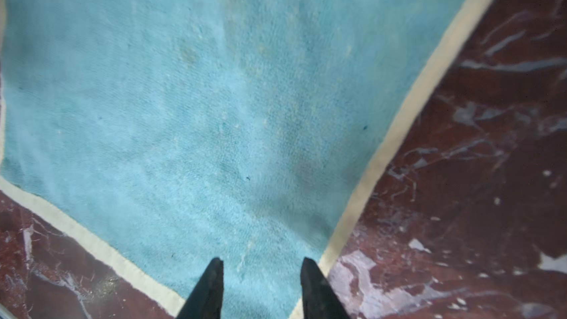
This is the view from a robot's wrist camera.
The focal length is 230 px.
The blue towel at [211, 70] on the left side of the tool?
Yes
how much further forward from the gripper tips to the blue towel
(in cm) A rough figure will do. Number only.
6
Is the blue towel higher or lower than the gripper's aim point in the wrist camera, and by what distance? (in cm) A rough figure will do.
up by 7
